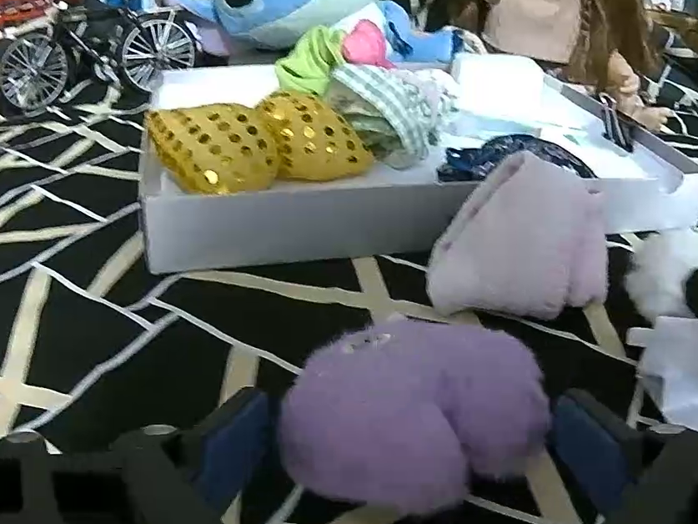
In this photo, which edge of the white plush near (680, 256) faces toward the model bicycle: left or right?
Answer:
Left.
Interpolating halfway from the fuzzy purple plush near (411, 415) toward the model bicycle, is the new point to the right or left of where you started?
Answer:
Left.
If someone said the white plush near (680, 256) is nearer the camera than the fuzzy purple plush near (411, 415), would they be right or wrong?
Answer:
Wrong.
